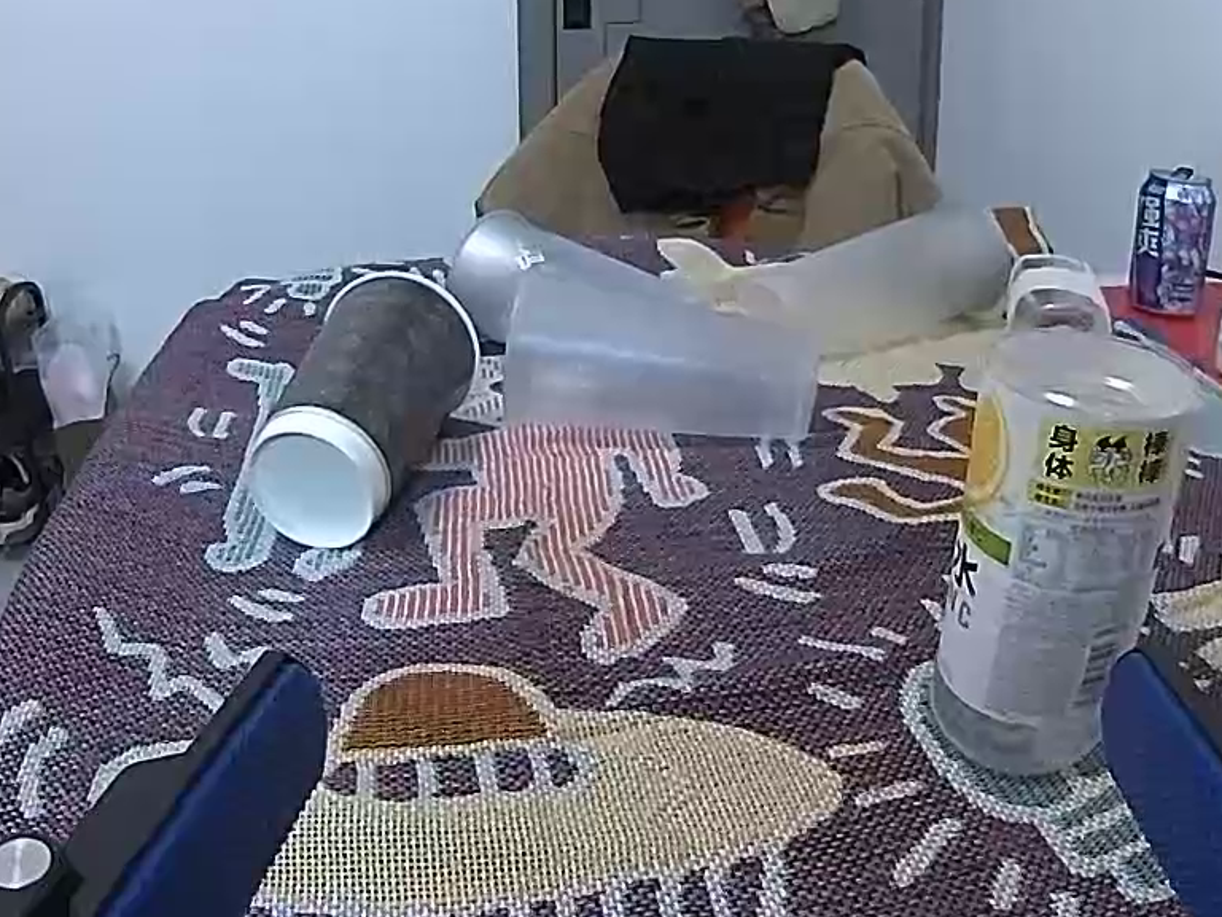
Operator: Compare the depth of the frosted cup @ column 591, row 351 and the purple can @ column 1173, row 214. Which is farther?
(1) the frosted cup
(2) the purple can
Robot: (2) the purple can
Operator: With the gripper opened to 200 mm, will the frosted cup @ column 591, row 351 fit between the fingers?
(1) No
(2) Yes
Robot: (2) Yes
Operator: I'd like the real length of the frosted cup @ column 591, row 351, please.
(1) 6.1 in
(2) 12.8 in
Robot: (1) 6.1 in
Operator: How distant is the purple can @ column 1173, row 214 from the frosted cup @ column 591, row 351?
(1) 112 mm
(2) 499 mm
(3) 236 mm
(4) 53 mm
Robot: (2) 499 mm
